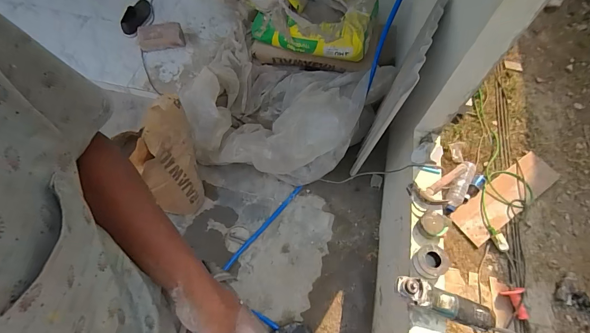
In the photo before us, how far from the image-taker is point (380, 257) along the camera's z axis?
3.961ft

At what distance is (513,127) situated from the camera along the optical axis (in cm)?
151.6

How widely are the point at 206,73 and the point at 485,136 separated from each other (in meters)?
1.28

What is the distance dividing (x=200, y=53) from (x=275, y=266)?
42.85 inches

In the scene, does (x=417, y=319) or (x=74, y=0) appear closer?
(x=417, y=319)

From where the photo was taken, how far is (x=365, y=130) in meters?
1.43

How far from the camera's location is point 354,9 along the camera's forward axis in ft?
4.59

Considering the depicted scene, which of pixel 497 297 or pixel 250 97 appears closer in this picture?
pixel 497 297

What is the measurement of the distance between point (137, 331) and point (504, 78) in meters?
1.90

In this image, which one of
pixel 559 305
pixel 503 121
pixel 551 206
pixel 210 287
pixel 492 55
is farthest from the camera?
pixel 503 121

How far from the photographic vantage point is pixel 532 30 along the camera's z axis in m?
1.80

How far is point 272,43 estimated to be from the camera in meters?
1.43

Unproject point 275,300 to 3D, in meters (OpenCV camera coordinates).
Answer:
(-0.070, 0.487, 1.196)

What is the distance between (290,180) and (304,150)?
151 mm

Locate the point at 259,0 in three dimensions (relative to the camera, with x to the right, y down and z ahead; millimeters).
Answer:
(-164, -767, 1435)

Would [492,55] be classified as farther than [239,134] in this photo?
No

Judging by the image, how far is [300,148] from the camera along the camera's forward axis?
122.4 cm

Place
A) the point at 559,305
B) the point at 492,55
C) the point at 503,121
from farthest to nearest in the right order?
1. the point at 503,121
2. the point at 559,305
3. the point at 492,55

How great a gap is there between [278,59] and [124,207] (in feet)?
4.15

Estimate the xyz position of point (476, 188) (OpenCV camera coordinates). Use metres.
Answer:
(0.765, 0.092, 1.344)

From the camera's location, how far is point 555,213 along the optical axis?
4.350 feet

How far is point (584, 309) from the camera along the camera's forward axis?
1.17m

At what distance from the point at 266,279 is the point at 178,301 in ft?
2.84
